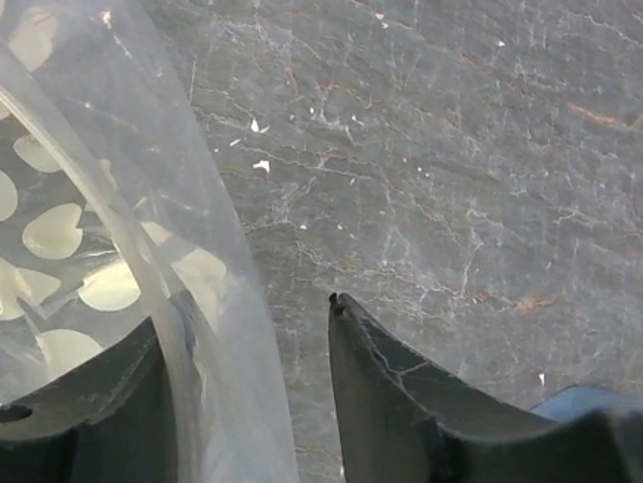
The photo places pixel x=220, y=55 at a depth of thirty-five centimetres.
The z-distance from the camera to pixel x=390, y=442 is eight centimetres.
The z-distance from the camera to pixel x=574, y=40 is fifty centimetres.
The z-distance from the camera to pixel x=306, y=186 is thirty-seven centimetres.
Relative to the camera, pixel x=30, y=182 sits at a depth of twenty-eight centimetres.
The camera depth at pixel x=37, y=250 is twenty-eight centimetres.
